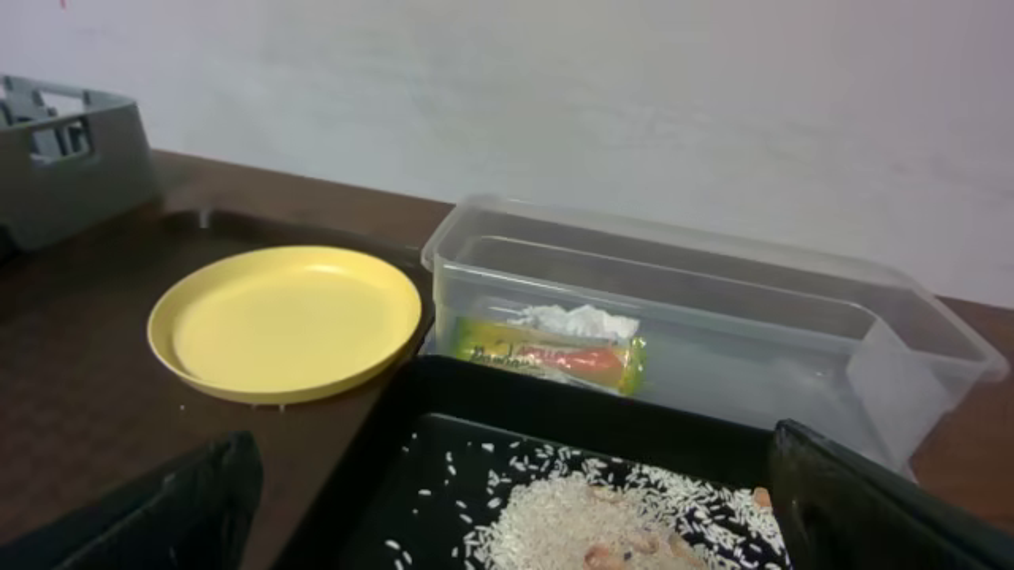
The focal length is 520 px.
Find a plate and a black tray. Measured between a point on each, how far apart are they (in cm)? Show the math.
Plate: at (287, 322), depth ≈ 38.8 cm
Black tray: at (449, 398), depth ≈ 32.1 cm
Difference in the image plane ≈ 13.6 cm
Depth difference = 38.8 - 32.1 = 6.7 cm
Total distance = √(difference in the image plane² + depth difference²) = √(13.6² + 6.7²) = 15.2 cm
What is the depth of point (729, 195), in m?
0.560
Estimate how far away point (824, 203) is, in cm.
54.2
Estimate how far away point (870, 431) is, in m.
0.333
